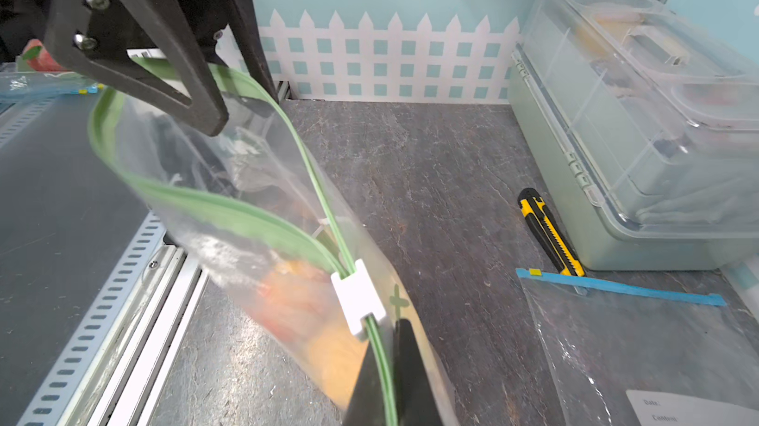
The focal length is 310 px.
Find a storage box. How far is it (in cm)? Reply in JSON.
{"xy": [698, 152], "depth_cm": 28.9}
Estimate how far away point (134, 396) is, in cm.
32.8
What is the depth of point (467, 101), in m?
0.76
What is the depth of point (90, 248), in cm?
43.5
